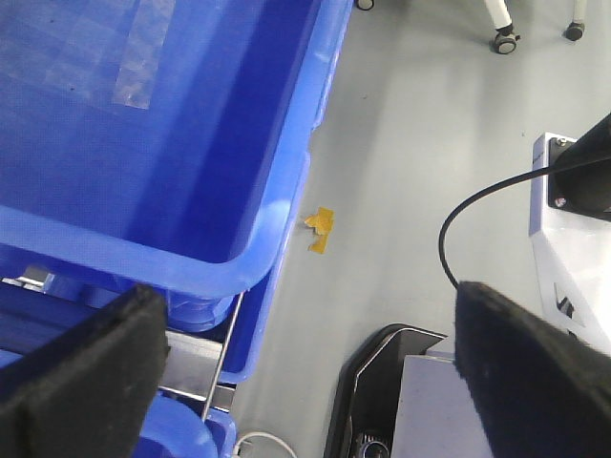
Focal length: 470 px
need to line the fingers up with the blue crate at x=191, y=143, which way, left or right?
Left
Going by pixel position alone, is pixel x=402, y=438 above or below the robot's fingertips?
Below
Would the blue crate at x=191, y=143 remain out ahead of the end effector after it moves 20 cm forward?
Yes
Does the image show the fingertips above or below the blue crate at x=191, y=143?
Below
